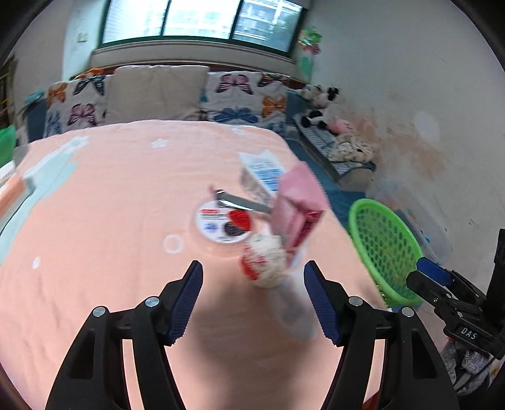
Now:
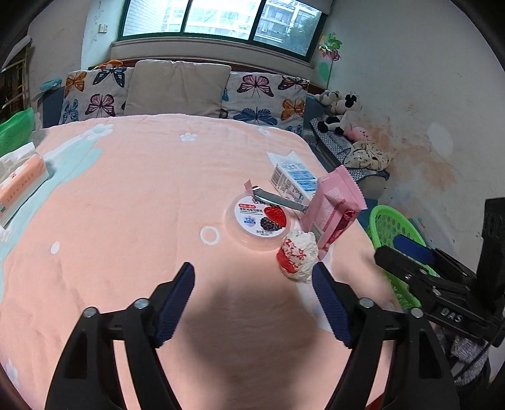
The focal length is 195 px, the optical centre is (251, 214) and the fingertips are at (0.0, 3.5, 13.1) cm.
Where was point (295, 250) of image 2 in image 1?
[256, 256]
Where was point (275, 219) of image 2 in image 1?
[240, 224]
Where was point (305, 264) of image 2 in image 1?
[268, 271]
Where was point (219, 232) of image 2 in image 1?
[182, 240]
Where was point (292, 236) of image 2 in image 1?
[253, 242]
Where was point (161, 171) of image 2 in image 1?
[130, 180]
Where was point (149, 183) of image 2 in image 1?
[118, 194]
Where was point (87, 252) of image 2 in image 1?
[64, 264]
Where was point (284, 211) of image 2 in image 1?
[250, 214]
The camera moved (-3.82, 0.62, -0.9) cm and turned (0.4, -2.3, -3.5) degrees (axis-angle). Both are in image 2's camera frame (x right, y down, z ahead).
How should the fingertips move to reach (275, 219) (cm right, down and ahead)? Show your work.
Match in image 1: (240, 224)
Lens distortion: small
With the camera's turn undone = (240, 224) rotated by (-0.4, 2.3, 3.5) degrees = (247, 225)
Disparity in x = 247 - 275 = -28 px
Pixels from centre = 247 - 251 = -4 px
Depth = (focal length * move right - pixels from centre * move ahead) / disparity = (195 * (-3.82) - (-4) * (-0.9)) / (-28) = (-744.9 - 3.6) / (-28) = -748.5 / (-28) = 26.7 cm
Right of the camera = (x - centre x) * depth / focal length = (275 - 251) * 26.7 / 195 = 3.3 cm
Down from the camera = (y - centre y) * depth / focal length = (219 - 214) * 26.7 / 195 = 0.7 cm
From the fingertips = (right, down, depth) - fingertips = (3.3, 0.7, 26.7) - (0.0, 3.5, 13.1) = (3.3, -2.8, 13.6) cm
Between the fingers? no
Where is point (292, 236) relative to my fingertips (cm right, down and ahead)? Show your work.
Match in image 1: (253, 242)
Lens distortion: small
With the camera's turn undone = (253, 242) rotated by (-0.4, 2.3, 3.5) degrees = (259, 244)
Disparity in x = 259 - 292 = -33 px
Pixels from centre = 259 - 251 = 8 px
Depth = (focal length * move right - pixels from centre * move ahead) / disparity = (195 * (-3.82) - 8 * (-0.9)) / (-33) = (-744.9 - (-7.2)) / (-33) = -737.7 / (-33) = 22.4 cm
Right of the camera = (x - centre x) * depth / focal length = (292 - 251) * 22.4 / 195 = 4.7 cm
Down from the camera = (y - centre y) * depth / focal length = (236 - 214) * 22.4 / 195 = 2.5 cm
From the fingertips = (right, down, depth) - fingertips = (4.7, 2.5, 22.4) - (0.0, 3.5, 13.1) = (4.7, -1.0, 9.3) cm
Between the fingers? no
